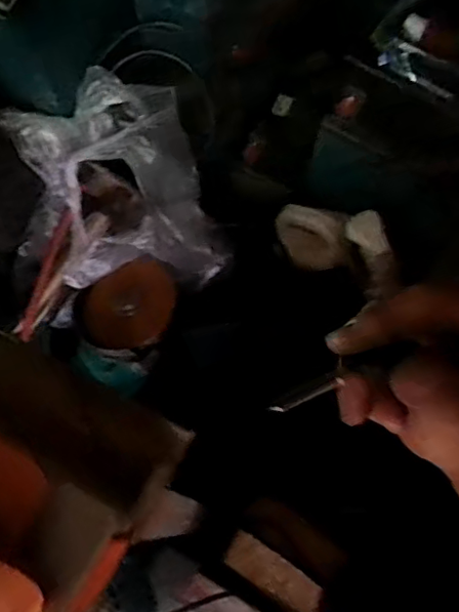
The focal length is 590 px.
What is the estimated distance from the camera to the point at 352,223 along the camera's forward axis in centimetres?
54.5

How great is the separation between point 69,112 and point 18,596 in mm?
432

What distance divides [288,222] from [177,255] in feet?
0.492

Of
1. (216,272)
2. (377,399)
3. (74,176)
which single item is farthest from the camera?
(216,272)

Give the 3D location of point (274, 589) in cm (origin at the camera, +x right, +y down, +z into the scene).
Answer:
(4.2, 26.8, 54.5)

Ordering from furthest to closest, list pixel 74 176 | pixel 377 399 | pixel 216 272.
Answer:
1. pixel 216 272
2. pixel 74 176
3. pixel 377 399

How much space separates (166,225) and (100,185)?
0.291 ft

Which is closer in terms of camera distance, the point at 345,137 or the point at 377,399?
the point at 377,399

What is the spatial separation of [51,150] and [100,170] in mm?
48

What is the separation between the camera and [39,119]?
51.6 centimetres

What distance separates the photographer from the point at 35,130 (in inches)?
20.03

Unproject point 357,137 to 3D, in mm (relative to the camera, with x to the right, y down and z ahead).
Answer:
(114, -150, 532)

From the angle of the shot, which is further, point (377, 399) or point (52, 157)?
point (52, 157)

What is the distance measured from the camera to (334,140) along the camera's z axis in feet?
1.797

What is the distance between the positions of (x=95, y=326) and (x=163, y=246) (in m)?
0.107

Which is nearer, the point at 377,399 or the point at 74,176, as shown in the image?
the point at 377,399

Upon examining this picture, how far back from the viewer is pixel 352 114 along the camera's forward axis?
52.6 cm

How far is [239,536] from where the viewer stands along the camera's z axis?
1.803 feet

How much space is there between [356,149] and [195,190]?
15.1 centimetres

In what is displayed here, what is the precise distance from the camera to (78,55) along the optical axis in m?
0.497

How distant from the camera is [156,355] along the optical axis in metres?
0.562

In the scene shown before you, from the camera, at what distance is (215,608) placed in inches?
20.92

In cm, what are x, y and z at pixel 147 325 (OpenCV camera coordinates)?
(-7.8, 1.8, 55.3)
